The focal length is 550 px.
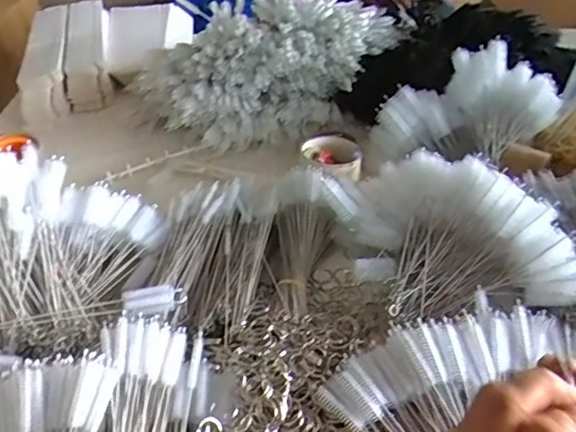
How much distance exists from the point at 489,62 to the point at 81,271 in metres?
0.569

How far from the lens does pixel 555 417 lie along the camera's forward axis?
25.3 cm

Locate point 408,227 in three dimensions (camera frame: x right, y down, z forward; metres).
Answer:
(0.134, 0.013, 0.611)

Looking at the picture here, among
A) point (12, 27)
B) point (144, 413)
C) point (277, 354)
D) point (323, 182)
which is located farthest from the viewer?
point (12, 27)

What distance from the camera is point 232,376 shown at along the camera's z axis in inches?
19.88

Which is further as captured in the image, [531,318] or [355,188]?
[355,188]

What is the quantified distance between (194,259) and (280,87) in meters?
0.365

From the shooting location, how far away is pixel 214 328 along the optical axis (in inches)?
22.39

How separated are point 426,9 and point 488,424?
769mm

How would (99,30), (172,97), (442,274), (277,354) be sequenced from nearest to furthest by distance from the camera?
(277,354)
(442,274)
(172,97)
(99,30)

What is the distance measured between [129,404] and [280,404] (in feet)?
0.423

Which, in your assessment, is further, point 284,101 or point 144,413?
point 284,101

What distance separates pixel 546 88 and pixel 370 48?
26.7 centimetres

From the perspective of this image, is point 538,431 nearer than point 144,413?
Yes

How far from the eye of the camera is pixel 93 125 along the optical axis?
3.099 feet

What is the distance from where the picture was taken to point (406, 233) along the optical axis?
60.8 centimetres

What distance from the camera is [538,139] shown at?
2.476ft

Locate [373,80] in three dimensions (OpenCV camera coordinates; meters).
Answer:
(0.149, -0.236, 0.955)

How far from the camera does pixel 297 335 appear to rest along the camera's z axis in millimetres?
540

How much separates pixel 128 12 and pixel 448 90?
2.500 feet

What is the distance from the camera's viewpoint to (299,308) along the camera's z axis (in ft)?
1.913

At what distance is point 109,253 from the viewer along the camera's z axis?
2.069 ft

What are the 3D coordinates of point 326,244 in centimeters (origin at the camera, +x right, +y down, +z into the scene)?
(4.7, 3.5, 66.6)
